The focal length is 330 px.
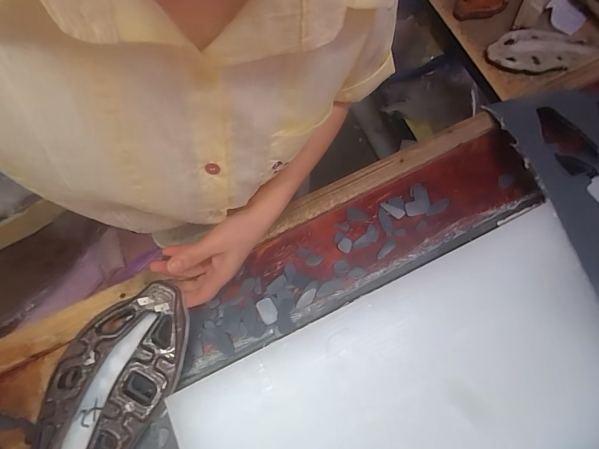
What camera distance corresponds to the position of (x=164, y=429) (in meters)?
0.362

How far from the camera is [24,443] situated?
370mm

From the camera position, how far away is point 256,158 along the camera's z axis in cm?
28.4

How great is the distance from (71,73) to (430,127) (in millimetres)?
1198

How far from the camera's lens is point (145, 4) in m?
0.153

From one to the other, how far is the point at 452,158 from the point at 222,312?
388mm

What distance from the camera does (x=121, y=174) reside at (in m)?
0.236

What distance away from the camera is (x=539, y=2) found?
0.787 metres

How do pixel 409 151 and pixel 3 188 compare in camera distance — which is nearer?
pixel 409 151

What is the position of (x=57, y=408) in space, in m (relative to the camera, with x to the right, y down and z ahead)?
(-0.242, 0.185, 0.344)

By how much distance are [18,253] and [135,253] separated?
35.6 centimetres

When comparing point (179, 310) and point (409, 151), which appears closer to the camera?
point (179, 310)

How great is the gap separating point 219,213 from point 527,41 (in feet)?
2.733

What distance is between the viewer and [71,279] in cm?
108.3

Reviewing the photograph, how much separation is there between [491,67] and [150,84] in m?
0.794

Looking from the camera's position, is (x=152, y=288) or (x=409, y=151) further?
(x=409, y=151)

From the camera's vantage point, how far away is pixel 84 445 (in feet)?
1.144

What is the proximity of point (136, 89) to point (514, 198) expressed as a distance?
47.6 cm

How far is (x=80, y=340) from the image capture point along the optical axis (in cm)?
35.7

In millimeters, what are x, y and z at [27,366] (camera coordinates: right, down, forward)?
(-311, 163, 394)

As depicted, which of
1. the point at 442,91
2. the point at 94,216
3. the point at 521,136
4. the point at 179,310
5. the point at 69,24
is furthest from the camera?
the point at 442,91

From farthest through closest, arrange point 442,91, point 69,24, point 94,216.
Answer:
1. point 442,91
2. point 94,216
3. point 69,24

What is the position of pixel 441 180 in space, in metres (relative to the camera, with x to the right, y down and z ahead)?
(0.208, -0.064, 0.466)
